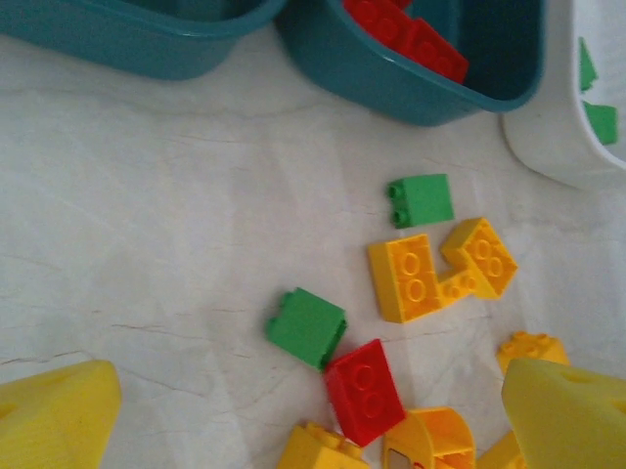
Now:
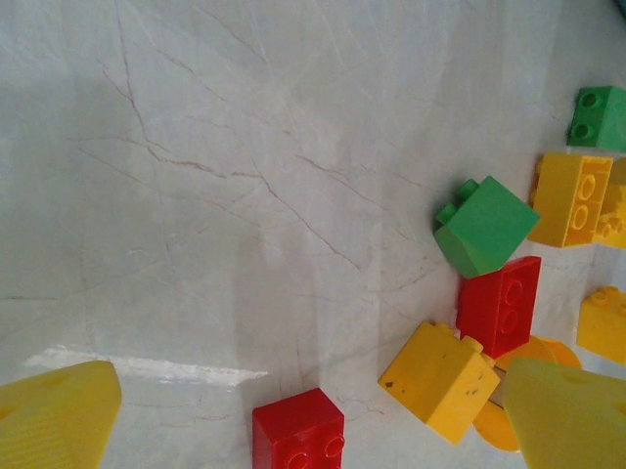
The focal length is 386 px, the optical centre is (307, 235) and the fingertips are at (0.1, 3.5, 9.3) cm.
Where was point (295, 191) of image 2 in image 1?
[117, 351]
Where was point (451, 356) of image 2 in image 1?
[307, 456]
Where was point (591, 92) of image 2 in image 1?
[391, 185]
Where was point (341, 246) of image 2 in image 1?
[177, 382]
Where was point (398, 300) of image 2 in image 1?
[258, 412]
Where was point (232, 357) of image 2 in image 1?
out of view
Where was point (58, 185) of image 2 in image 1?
out of view
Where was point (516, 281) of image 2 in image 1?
[363, 366]
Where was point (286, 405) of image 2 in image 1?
out of view
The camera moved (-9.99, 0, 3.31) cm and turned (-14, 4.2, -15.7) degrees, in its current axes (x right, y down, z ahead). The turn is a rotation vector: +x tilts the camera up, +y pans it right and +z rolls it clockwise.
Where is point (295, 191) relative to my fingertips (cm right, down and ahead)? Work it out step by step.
Same point in image 1: (117, 351)
Lens distortion: small
Corrected for the turn = (117, 351) rotated by (14, -4.2, 15.7) degrees = (74, 198)
Shift in x = 74 - 295 = -221 px
Pixels from centre = 74 - 307 = -233 px
Depth = (focal length * move right - pixels from centre * move ahead) / shift = (386 * (-9.99) - (-233) * 3.31) / (-221) = (-3856.14 - (-771.23)) / (-221) = -3084.91 / (-221) = 14.0 cm
Right of the camera = (x - centre x) * depth / focal length = (295 - 307) * 14.0 / 386 = -0.4 cm
Down from the camera = (y - centre y) * depth / focal length = (191 - 235) * 14.0 / 386 = -1.6 cm
Offset = (right, down, depth) - fingertips = (-0.4, -1.6, 14.0) - (0.1, 3.5, 9.3) = (-0.5, -5.1, 4.7) cm
Would closing now pinch that exact spot? no
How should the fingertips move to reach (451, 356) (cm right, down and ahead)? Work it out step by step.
Same point in image 1: (307, 456)
Lens distortion: small
Corrected for the turn = (307, 456) rotated by (14, -4.2, 15.7) degrees = (238, 335)
Shift in x = 238 - 451 = -213 px
Pixels from centre = 238 - 307 = -69 px
Depth = (focal length * move right - pixels from centre * move ahead) / shift = (386 * (-9.99) - (-69) * 3.31) / (-213) = (-3856.14 - (-228.39)) / (-213) = -3627.75 / (-213) = 17.0 cm
Right of the camera = (x - centre x) * depth / focal length = (451 - 307) * 17.0 / 386 = 6.3 cm
Down from the camera = (y - centre y) * depth / focal length = (356 - 235) * 17.0 / 386 = 5.3 cm
Offset = (right, down, depth) - fingertips = (6.3, 5.3, 17.0) - (0.1, 3.5, 9.3) = (6.2, 1.8, 7.7) cm
Would closing now pinch that exact spot? no
